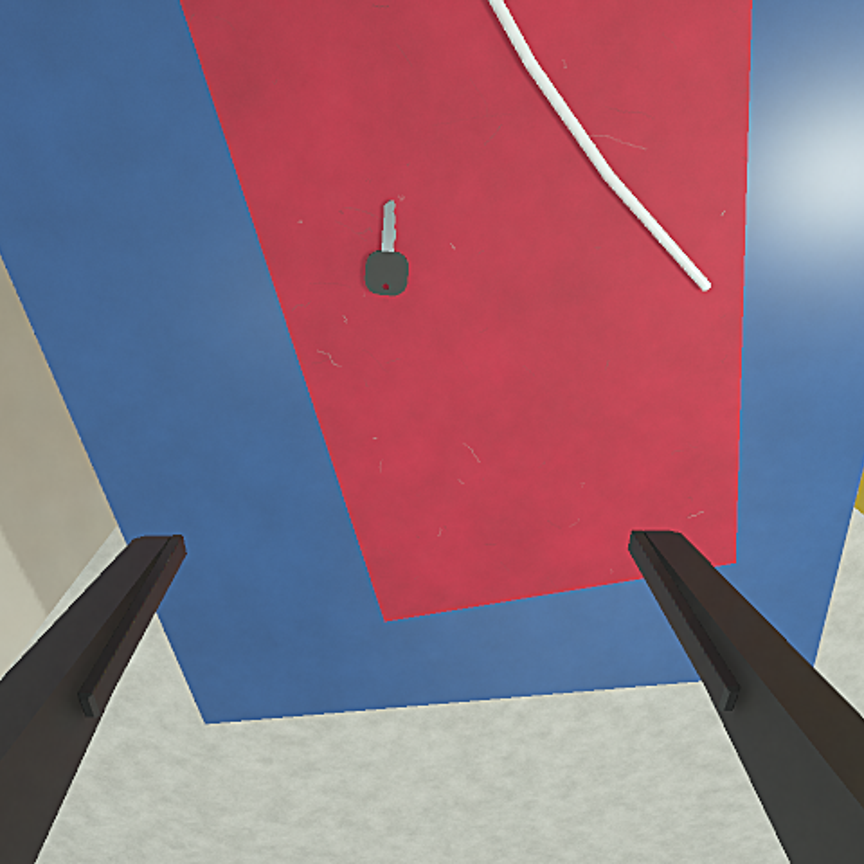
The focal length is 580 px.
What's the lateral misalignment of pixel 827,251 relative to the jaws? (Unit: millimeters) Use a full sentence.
In the left-right direction, pixel 827,251 is displaced from the claw by 257 millimeters to the right.
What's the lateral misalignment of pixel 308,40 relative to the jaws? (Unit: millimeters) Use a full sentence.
In the left-right direction, pixel 308,40 is displaced from the claw by 50 millimeters to the left.
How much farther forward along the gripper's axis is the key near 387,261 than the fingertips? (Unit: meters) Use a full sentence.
Depth-wise, along the approach, the key near 387,261 lies in front of the fingers by 0.279 meters.
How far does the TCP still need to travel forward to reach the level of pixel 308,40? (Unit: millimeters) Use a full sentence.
To be level with pixel 308,40, the gripper must still advance 281 millimeters.
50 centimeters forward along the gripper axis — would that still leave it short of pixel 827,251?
Nope
